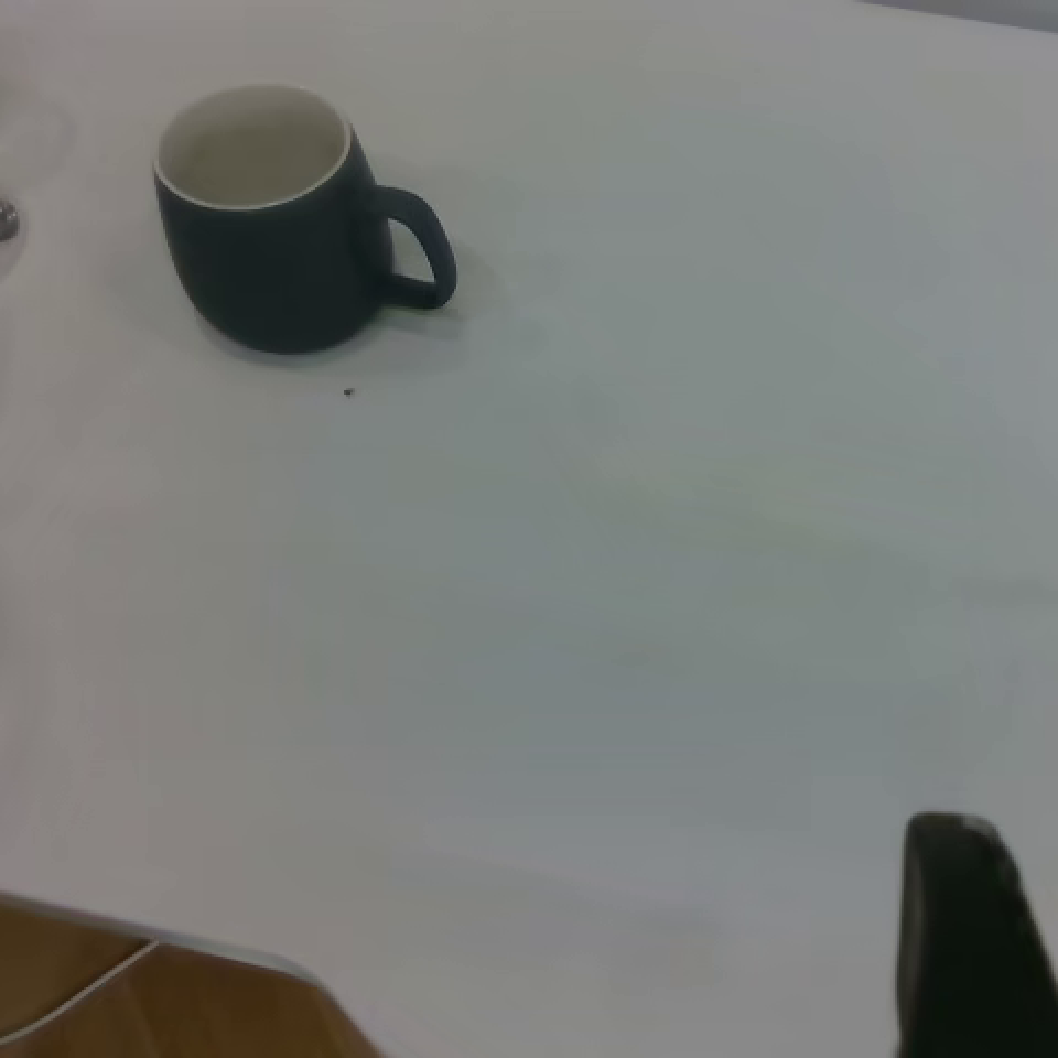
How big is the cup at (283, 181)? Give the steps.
Real span ≈ 10.9 cm
Endpoints: (248, 86), (343, 339)
Apparent span = √((343 - 248)² + (339 - 86)²) = 270 px
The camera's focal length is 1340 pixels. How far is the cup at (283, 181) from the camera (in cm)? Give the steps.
Depth = focal length · real span / apparent span = 1340 · 10.9 / 270 = 54.1 cm
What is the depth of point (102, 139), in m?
0.67
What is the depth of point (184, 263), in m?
0.57
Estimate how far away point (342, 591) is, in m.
0.53
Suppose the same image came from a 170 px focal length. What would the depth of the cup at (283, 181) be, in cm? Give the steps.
Depth = focal length · real span / apparent span = 170 · 10.9 / 270 = 6.9 cm
